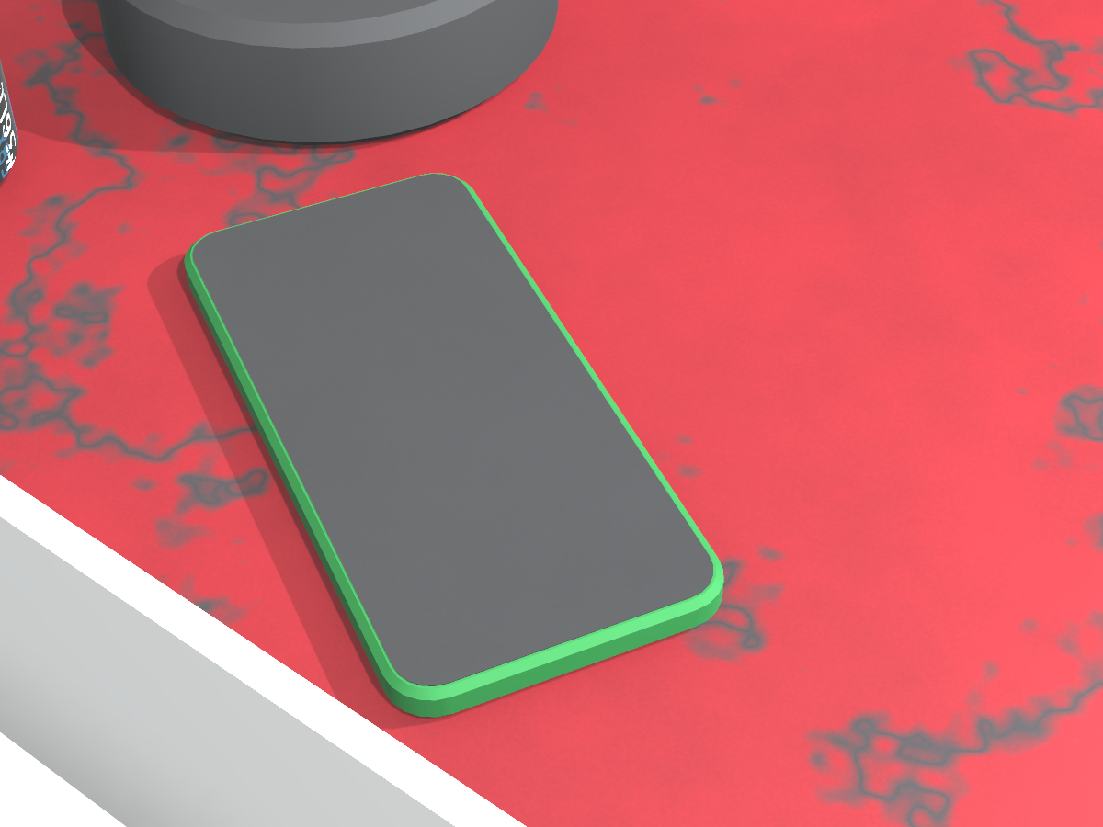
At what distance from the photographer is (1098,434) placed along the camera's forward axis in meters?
0.423

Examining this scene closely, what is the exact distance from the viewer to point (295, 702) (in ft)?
0.922

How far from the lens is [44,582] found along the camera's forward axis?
309 millimetres

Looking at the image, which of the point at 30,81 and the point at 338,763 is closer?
the point at 338,763

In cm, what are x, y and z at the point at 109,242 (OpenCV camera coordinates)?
(-10.1, -3.9, 46.7)

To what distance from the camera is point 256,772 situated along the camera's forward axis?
30.0cm

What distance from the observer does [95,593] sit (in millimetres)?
299

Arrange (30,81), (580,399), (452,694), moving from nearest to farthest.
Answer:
(452,694)
(580,399)
(30,81)

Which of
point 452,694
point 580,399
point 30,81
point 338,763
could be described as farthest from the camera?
point 30,81

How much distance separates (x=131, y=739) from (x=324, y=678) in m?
0.059

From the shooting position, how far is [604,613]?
37.9cm

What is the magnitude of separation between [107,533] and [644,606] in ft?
0.358

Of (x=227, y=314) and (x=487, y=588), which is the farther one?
(x=227, y=314)

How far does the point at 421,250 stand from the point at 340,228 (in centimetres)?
2.0

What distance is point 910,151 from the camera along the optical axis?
0.491 m

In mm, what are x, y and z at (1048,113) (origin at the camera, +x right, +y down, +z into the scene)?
(122, -74, 501)

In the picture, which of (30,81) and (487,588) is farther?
(30,81)

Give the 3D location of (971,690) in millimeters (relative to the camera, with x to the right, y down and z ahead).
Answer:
(78, 51, 377)

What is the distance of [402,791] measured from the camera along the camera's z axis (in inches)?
10.68

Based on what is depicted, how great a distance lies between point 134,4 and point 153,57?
1.4cm

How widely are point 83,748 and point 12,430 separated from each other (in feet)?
0.339

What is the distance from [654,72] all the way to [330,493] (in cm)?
16.7

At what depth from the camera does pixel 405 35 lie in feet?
1.546
